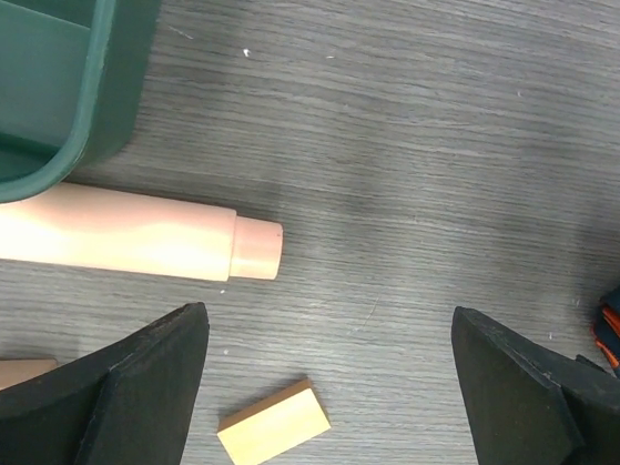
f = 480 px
how long is the wooden block seen at <285, 418> actually, not in the image
(Unit: inches) 1.9 in
Width of the wooden block seen at <285, 418> please. (Unit: inches) 1.1 in
Which is the more distant of the peach cylinder and the wooden block seen at <285, 418>? The wooden block
